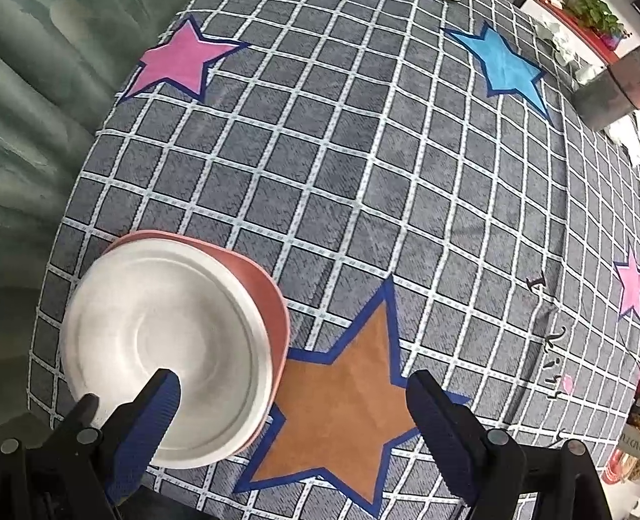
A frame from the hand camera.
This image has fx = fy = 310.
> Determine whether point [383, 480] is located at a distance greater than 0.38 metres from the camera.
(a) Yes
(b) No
b
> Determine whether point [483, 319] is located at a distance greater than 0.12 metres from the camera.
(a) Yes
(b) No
a
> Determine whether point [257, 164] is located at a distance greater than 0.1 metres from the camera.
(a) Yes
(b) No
a
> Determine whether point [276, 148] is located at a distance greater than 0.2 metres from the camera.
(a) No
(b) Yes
b
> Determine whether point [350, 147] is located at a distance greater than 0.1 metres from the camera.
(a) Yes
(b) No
a
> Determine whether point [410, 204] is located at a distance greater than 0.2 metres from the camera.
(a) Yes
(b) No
a
